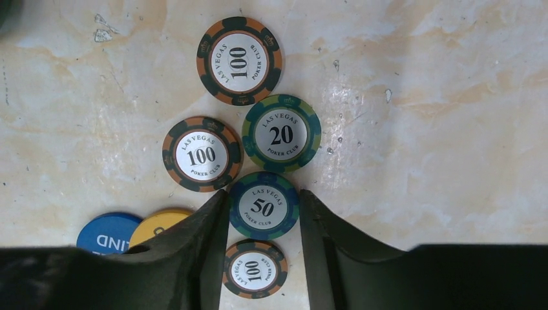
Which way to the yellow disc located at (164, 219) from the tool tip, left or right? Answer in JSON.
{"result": "left"}
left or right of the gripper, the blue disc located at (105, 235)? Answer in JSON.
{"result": "left"}
